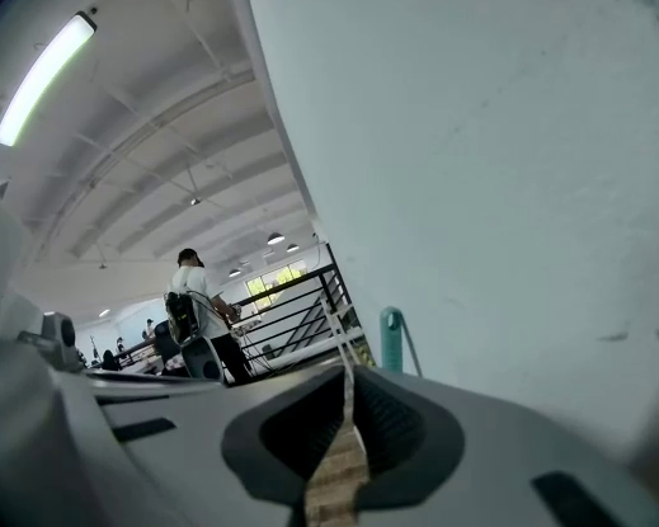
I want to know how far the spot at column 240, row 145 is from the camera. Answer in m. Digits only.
2.98
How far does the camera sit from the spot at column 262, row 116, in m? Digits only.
2.62
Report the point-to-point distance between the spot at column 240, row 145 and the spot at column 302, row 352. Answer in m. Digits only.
3.50
